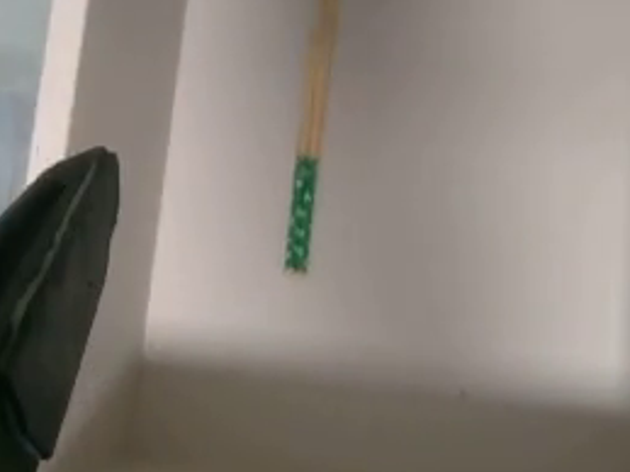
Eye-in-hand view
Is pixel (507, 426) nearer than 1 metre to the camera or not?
yes
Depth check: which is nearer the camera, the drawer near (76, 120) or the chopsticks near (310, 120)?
the drawer
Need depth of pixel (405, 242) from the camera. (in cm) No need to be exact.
around 49 centimetres
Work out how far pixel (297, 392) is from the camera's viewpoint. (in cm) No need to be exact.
around 49 centimetres
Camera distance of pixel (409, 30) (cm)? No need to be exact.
around 50 centimetres
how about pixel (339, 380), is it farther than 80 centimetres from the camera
no
